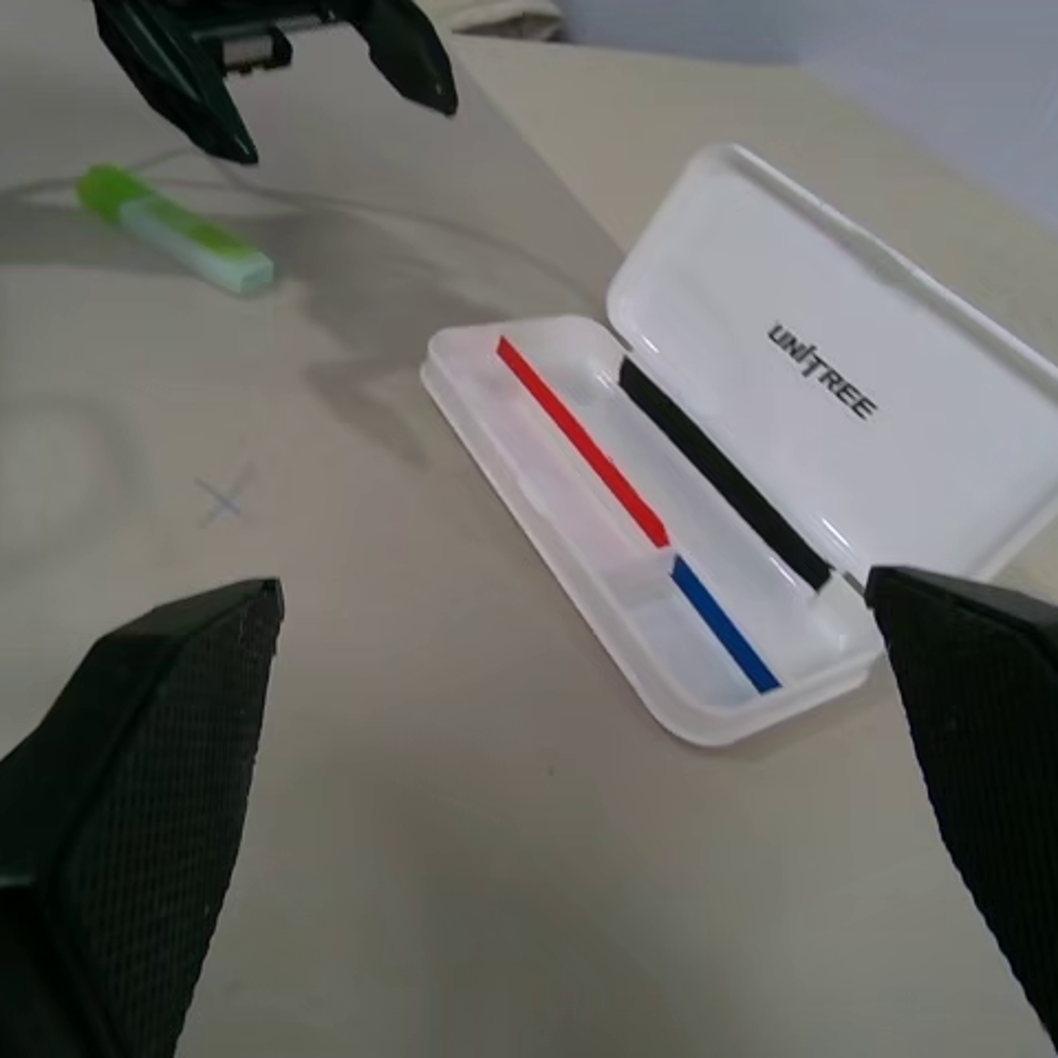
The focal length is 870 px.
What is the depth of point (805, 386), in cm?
33.4
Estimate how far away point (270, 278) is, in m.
0.419
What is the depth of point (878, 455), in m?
0.314
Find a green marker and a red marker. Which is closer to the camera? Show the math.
Green marker: pixel (217, 254), depth ≈ 40.1 cm
Red marker: pixel (598, 461), depth ≈ 35.1 cm
Compare the depths: 35.1 < 40.1
Answer: red marker
